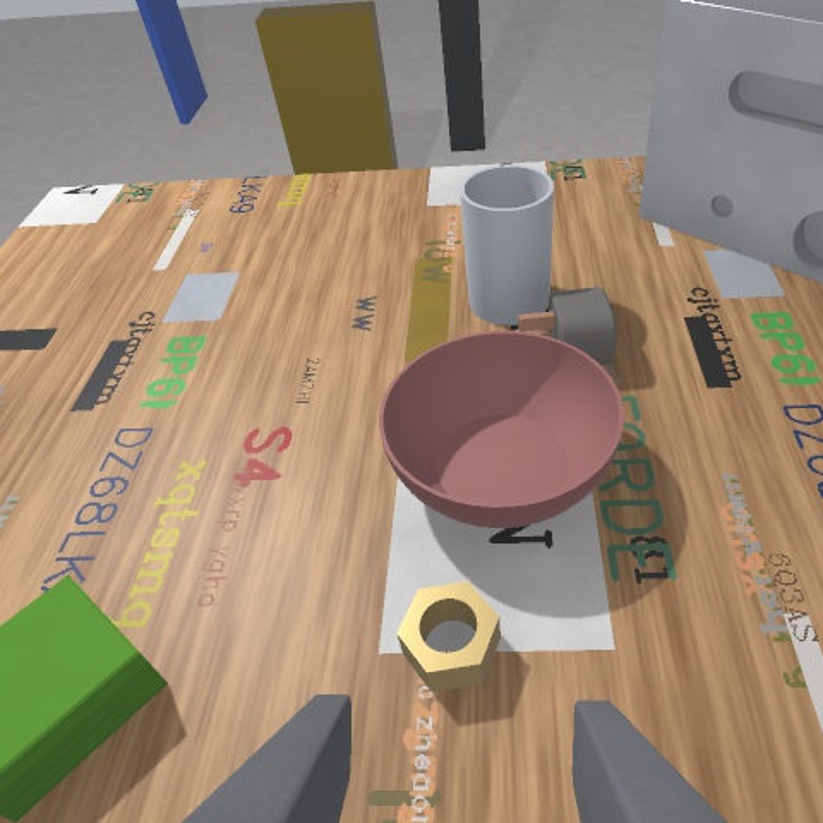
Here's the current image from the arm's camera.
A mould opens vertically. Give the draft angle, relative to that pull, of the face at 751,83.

~1 degree

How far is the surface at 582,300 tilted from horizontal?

~1 degree

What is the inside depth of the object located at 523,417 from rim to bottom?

~3.5 centimetres

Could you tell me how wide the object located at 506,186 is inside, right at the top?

~4.4 centimetres

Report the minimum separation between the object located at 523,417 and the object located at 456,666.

~2.3 centimetres

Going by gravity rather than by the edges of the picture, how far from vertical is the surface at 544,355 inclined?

~11 degrees

